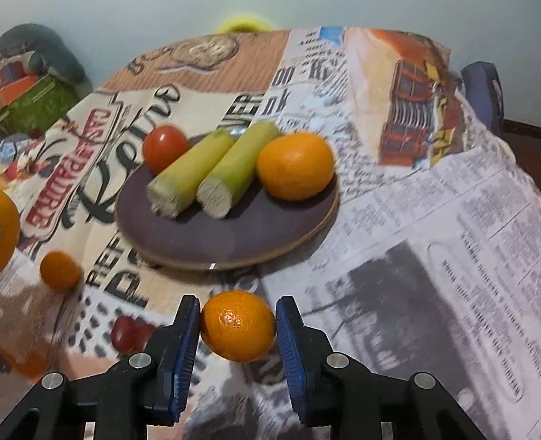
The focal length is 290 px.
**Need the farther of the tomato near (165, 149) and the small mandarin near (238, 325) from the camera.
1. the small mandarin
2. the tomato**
2

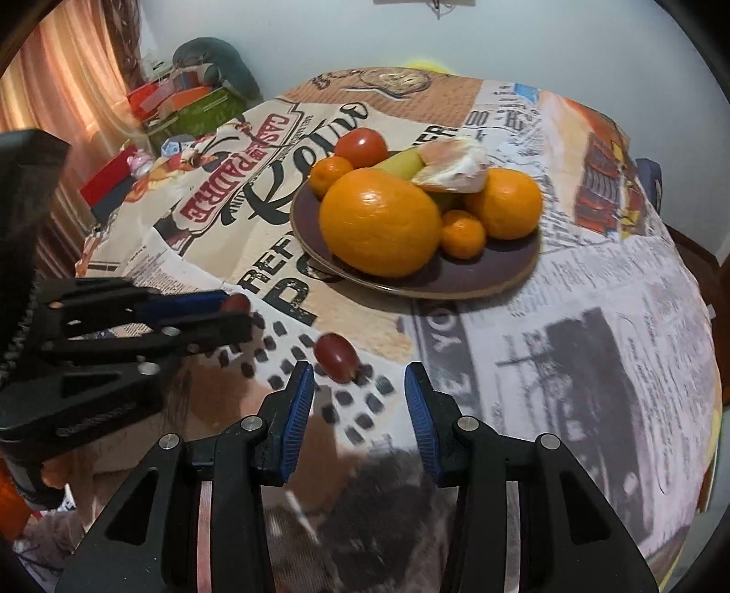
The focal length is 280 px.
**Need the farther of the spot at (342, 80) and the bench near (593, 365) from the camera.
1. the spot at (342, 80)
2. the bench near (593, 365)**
1

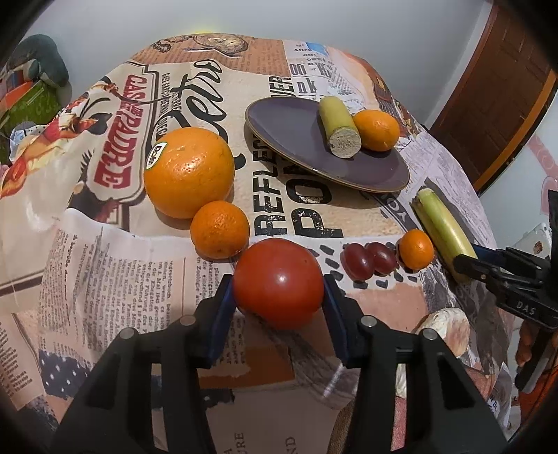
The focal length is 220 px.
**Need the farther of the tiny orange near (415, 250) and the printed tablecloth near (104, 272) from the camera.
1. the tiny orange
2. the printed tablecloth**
1

